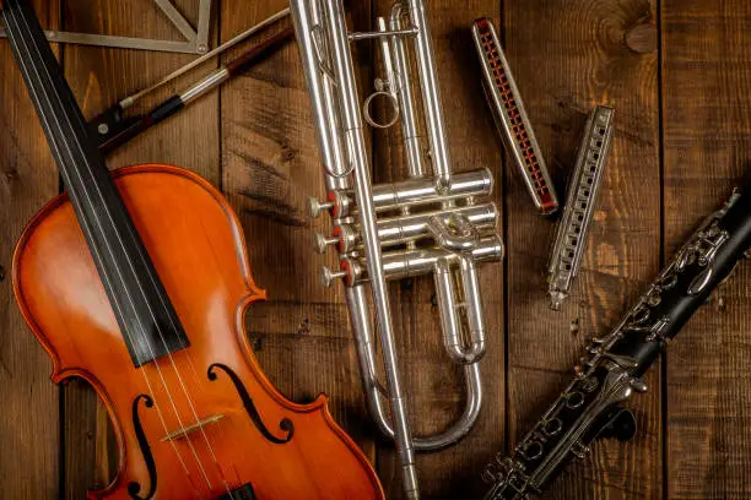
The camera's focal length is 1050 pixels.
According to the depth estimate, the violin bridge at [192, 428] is 67.3 centimeters from the camera.
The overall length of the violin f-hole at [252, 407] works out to 7.0 centimeters.
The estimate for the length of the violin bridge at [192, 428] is 4.3 centimeters.
